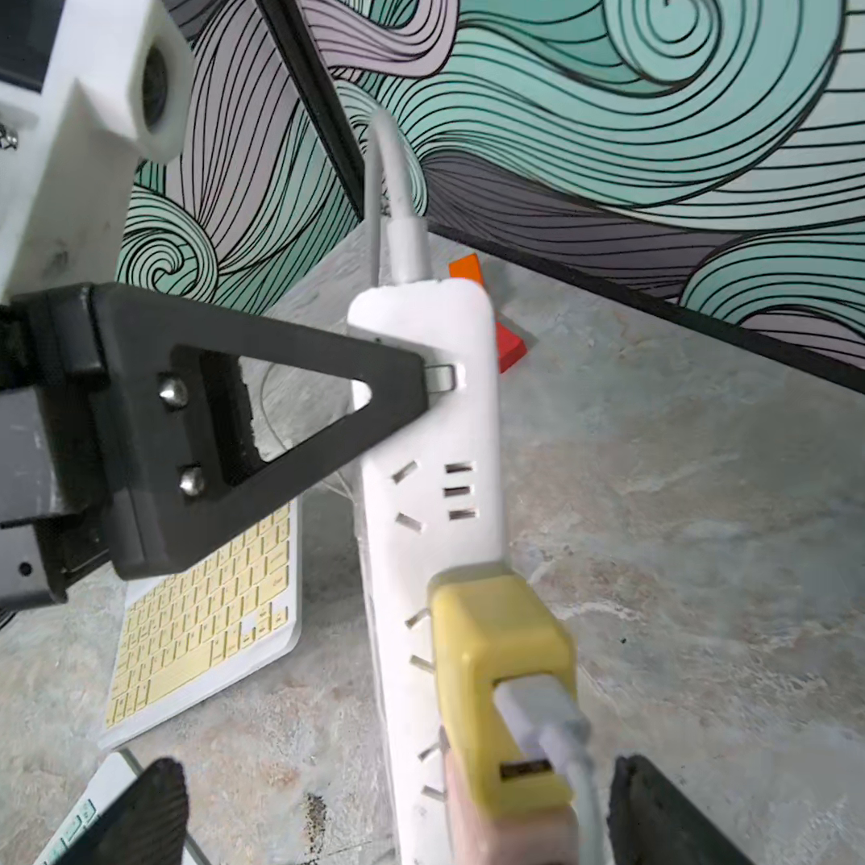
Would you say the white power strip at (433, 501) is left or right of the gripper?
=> Right.
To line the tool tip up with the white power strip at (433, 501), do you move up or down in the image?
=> Up.
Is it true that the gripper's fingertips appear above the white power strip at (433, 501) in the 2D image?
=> No.
